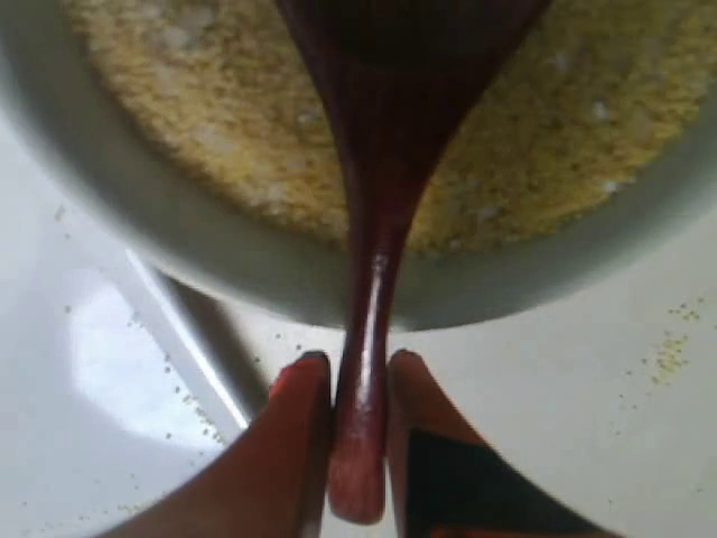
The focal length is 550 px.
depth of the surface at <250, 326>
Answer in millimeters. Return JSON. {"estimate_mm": 170}
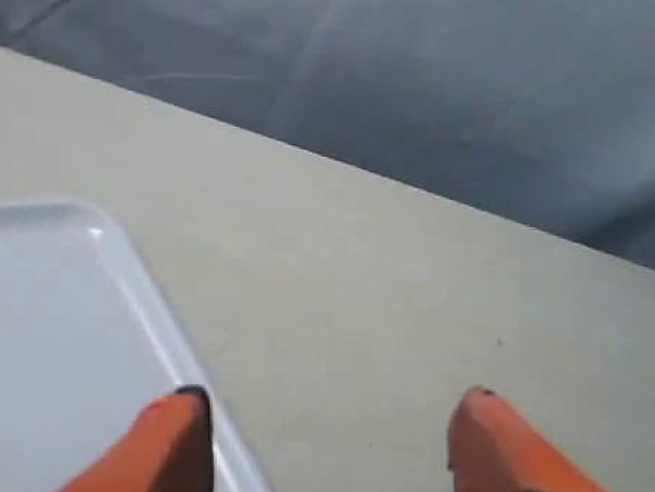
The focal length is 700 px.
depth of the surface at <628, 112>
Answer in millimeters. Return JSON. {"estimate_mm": 799}
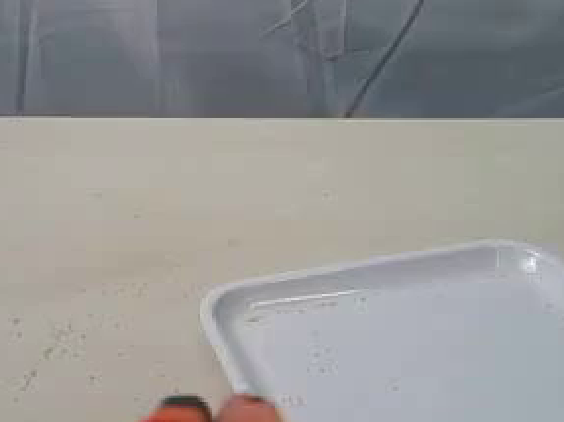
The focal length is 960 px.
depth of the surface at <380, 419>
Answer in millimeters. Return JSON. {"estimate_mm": 413}
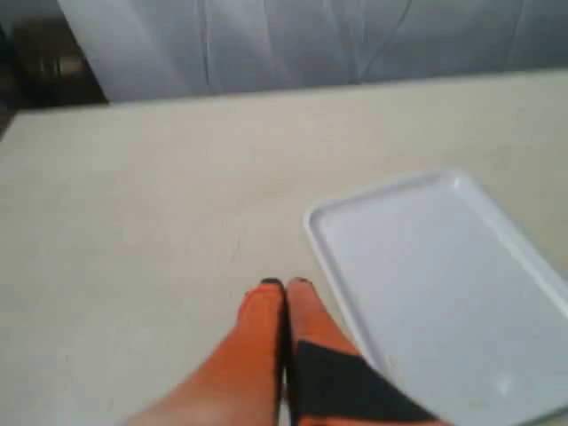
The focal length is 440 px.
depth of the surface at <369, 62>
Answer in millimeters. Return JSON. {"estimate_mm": 764}
